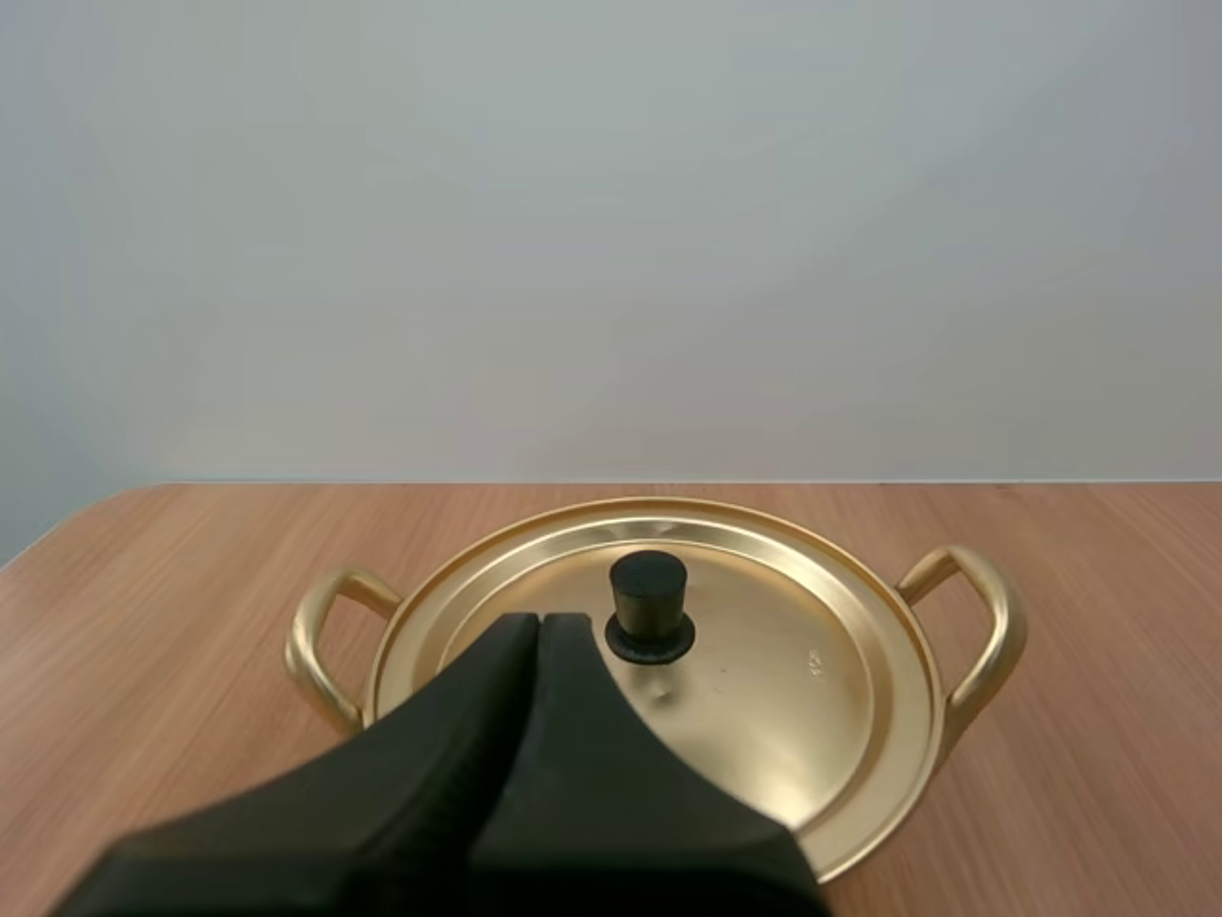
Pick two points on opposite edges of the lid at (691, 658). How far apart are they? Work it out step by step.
Actual span ~ 16.7 cm
Opposite edges: (443, 569), (937, 748)
Apparent span = sqrt((937 - 443)**2 + (748 - 569)**2) = 525 px
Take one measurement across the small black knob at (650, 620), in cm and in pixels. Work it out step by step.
Actual span ~ 3.3 cm
Opposite edges: (650, 551), (650, 663)
Apparent span = 663 - 551 = 112 px
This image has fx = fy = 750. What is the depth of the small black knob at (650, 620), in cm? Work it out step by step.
Distance from the camera = focal length * actual span / apparent span = 750 * 3.3 / 112 = 22.1 cm
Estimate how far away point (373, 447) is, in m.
0.448
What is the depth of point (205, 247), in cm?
38.6
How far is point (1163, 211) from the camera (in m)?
0.358
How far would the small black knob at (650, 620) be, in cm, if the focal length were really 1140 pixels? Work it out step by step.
Distance from the camera = focal length * actual span / apparent span = 1140 * 3.3 / 112 = 33.6 cm
